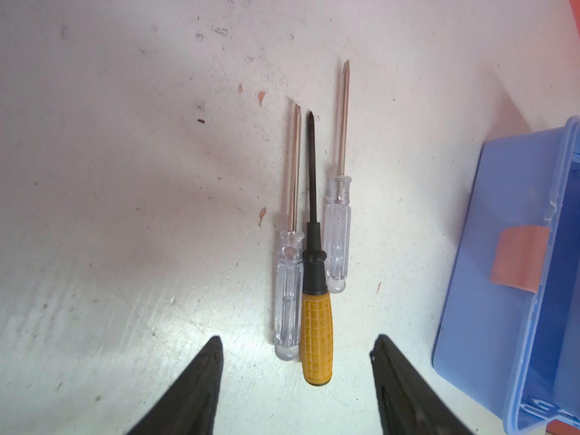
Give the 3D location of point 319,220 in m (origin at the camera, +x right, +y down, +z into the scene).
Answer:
(0.021, 0.002, 0.168)

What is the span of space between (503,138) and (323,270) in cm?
25.5

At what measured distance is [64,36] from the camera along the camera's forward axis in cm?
9.9

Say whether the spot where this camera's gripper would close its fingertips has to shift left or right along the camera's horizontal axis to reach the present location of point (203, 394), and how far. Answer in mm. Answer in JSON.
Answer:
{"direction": "left", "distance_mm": 29}

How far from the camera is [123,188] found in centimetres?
11.3

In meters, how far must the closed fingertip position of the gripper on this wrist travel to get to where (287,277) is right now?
0.053

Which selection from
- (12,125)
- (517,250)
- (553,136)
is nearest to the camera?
(12,125)

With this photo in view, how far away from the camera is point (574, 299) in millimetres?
241

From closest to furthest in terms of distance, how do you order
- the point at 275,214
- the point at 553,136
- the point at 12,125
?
the point at 12,125 < the point at 275,214 < the point at 553,136

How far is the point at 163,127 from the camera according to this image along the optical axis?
0.118 m

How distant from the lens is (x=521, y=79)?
0.307 metres

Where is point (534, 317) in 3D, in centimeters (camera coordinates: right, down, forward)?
(20.2, 7.7, 19.5)

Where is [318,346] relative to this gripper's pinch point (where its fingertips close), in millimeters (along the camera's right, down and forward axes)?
(16, 25, 57)

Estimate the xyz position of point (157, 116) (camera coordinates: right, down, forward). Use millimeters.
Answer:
(-63, -45, 116)

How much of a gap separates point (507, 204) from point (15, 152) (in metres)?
0.344

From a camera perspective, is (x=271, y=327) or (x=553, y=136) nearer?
(x=271, y=327)

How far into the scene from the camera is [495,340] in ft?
0.692

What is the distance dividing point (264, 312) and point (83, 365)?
87mm

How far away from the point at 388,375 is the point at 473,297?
0.216 meters

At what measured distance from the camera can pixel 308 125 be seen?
155 millimetres

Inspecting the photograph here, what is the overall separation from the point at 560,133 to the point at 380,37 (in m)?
0.187

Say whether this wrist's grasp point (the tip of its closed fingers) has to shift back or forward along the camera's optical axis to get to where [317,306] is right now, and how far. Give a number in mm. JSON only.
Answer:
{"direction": "forward", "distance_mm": 57}

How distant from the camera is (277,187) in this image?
0.150 m

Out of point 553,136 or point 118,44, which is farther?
point 553,136

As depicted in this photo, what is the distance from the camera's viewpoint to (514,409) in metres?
0.191

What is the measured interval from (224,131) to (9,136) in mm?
81

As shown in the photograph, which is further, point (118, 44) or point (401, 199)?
point (401, 199)
